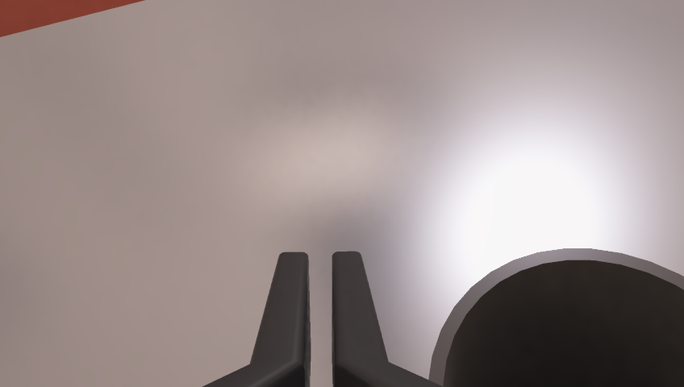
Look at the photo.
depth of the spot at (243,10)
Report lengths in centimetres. 33.9 cm
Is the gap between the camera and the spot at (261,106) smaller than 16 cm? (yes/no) no
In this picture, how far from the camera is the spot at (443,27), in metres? 0.312 m
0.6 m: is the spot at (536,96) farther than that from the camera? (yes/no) no
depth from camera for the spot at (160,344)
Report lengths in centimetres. 21.6 cm
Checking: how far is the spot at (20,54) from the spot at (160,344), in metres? 0.229 m
